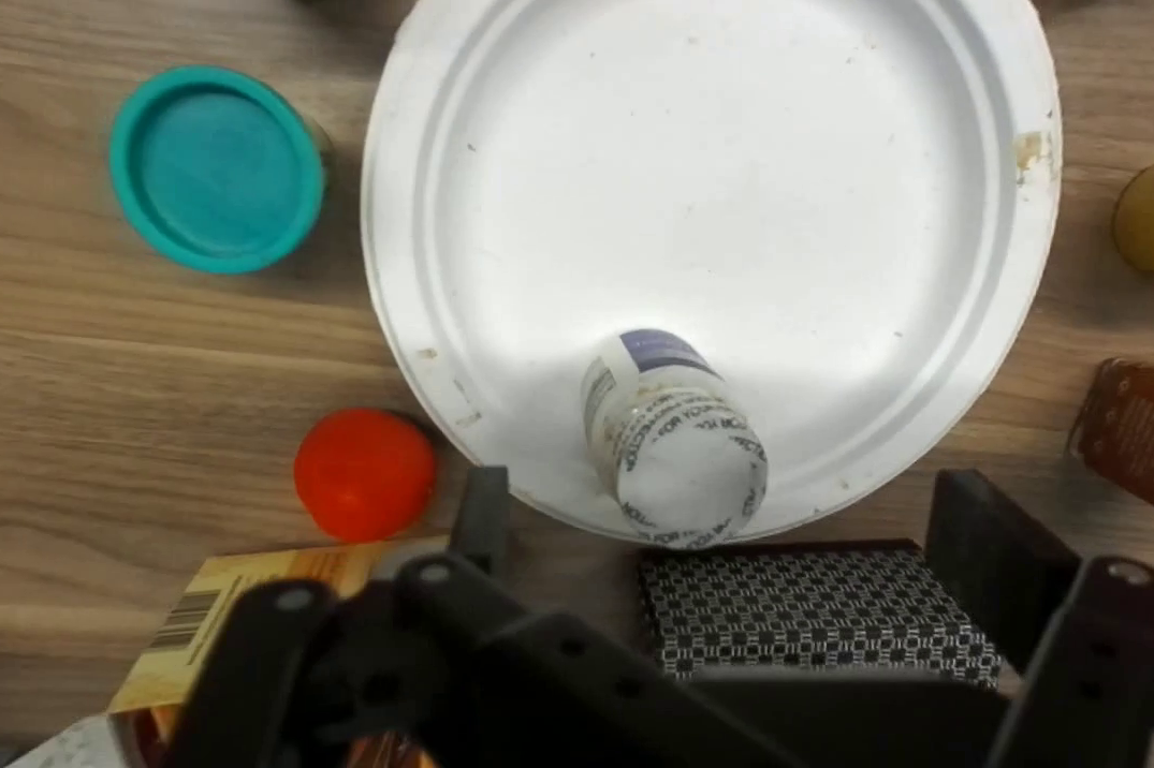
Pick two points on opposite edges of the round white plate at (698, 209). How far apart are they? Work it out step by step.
Actual size ≈ 21.8 cm
Edges: (366, 272), (1041, 272)
Apparent size = 1041 − 366 = 675 px
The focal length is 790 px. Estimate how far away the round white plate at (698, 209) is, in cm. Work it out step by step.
Distance = focal length × actual size ÷ apparent size = 790 × 21.8 ÷ 675 = 25.5 cm
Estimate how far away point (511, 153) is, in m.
0.253
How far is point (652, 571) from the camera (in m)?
0.281
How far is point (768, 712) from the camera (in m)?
0.089
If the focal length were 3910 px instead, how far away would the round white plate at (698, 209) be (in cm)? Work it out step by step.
Distance = focal length × actual size ÷ apparent size = 3910 × 21.8 ÷ 675 = 126.3 cm
